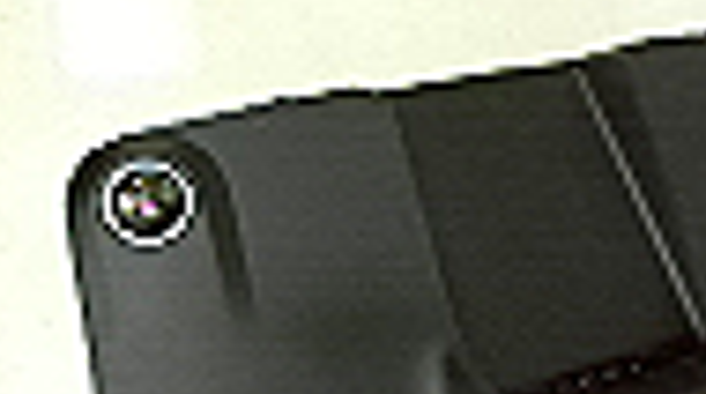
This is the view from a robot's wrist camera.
<question>Depth reading at the surface at (107, 189)?
a. 30 inches
b. 16 inches
c. 9 inches</question>
<answer>b.</answer>
<question>how far is the surface at (107, 189) from the surface at (152, 338) in real life
a. 4 inches
b. 6 inches
c. 2 inches</question>
<answer>a.</answer>
<question>I need to know if the surface at (679, 211) is closer than 10 inches to the camera.
a. Yes
b. No</question>
<answer>b.</answer>
<question>need distance the surface at (679, 211) to the surface at (338, 211)
a. 17 inches
b. 10 inches</question>
<answer>b.</answer>
<question>What's the length of the vector from the surface at (159, 219) to the surface at (174, 144)?
a. 6 inches
b. 2 inches
c. 11 inches
d. 3 inches</question>
<answer>b.</answer>
